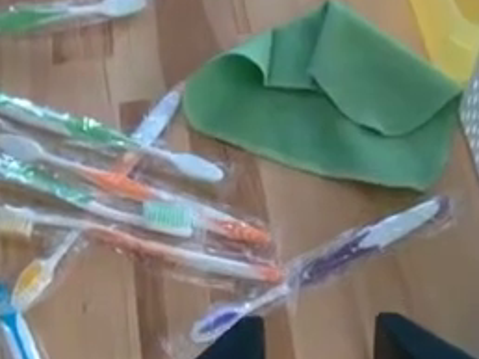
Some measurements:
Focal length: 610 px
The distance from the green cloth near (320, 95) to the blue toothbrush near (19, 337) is two hundred forty-two millimetres.
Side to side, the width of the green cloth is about one hundred sixty millimetres.
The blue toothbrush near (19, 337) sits three hundred thirty-seven millimetres from the camera.
